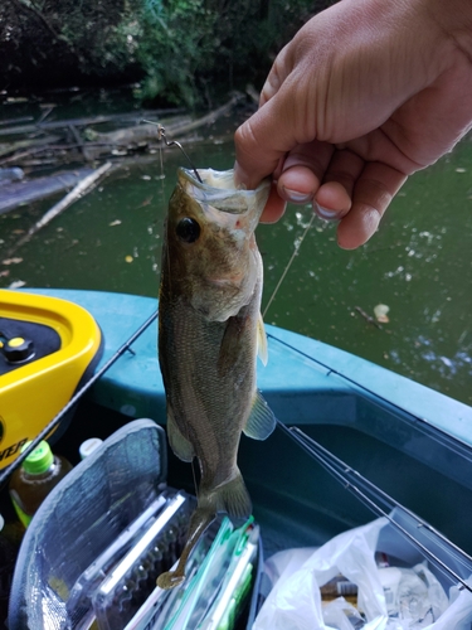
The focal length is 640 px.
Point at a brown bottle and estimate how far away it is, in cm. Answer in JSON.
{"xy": [35, 480], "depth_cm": 59.3}
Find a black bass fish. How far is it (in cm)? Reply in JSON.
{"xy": [210, 339], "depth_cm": 44.6}
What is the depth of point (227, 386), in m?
0.46
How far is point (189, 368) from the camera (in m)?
0.45
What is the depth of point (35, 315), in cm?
69.0
